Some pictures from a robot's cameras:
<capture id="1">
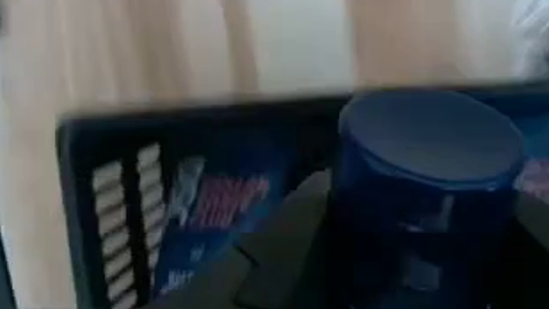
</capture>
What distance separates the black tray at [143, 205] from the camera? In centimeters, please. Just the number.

19.1

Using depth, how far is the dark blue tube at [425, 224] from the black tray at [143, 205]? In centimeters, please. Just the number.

12.9

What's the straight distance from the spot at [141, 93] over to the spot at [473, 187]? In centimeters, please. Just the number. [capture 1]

16.1

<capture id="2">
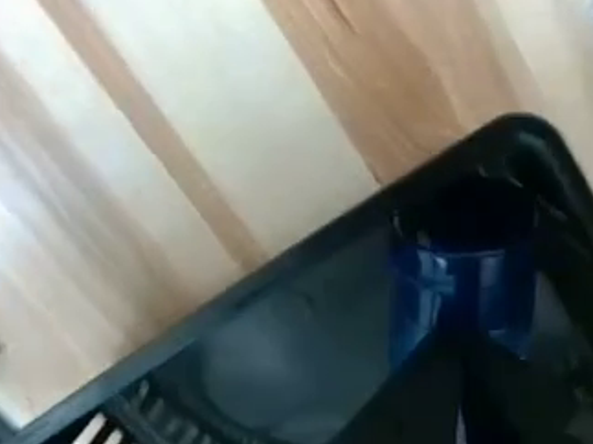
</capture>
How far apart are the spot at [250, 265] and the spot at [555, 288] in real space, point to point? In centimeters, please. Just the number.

7.8

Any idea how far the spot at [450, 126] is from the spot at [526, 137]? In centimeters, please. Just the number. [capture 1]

7.7

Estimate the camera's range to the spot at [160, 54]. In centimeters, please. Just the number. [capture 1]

21.2

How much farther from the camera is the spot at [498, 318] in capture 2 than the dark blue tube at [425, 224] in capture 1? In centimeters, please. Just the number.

2.7

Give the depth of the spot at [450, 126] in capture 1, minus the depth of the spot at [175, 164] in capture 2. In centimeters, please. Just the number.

-6.7

